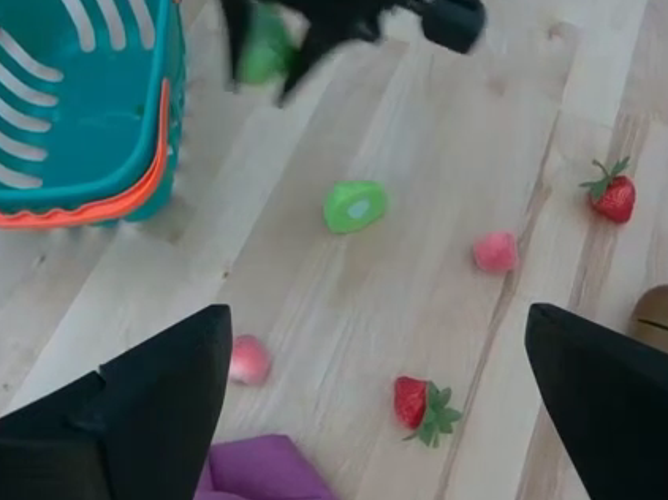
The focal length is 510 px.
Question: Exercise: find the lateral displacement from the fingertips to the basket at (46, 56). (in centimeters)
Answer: 25.9 to the left

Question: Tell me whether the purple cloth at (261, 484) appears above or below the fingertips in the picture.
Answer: below

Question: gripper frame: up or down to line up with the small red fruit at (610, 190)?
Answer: down

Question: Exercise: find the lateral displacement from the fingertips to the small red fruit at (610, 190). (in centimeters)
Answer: 18.9 to the right

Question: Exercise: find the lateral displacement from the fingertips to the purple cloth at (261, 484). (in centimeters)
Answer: 5.6 to the left

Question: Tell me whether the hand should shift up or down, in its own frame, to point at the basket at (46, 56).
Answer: up

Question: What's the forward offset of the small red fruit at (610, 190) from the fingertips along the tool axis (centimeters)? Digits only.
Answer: 26.9

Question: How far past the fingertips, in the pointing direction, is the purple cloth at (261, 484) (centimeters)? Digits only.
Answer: 14.2

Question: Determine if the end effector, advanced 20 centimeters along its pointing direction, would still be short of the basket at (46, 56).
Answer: yes

